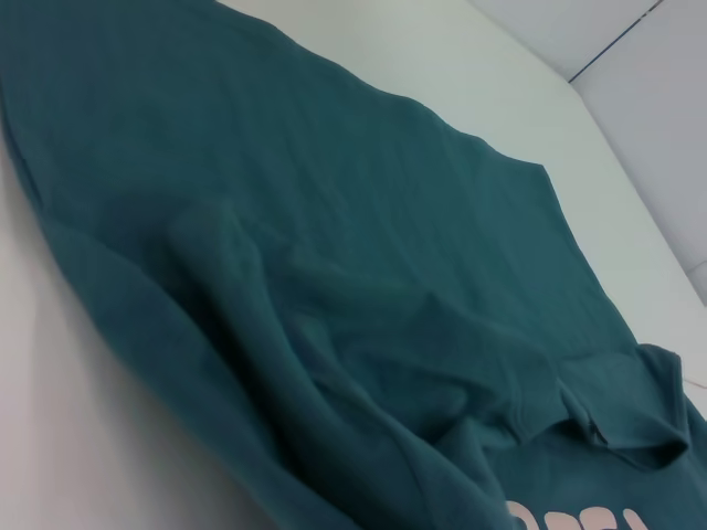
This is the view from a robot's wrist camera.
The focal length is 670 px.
Q1. Checking: how far is pixel <171, 298> from my camera right now, in inches? Tell me briefly.
A1. Pixel <171, 298> sits about 10.6 inches away.

Q2. Checking: how far is pixel <93, 166> from my camera right now, in inches? Tell me briefly.
A2. Pixel <93, 166> sits about 11.2 inches away.

Q3. Checking: how far is pixel <231, 176> from my camera right now, in inches? Tell me briefly.
A3. Pixel <231, 176> sits about 13.7 inches away.

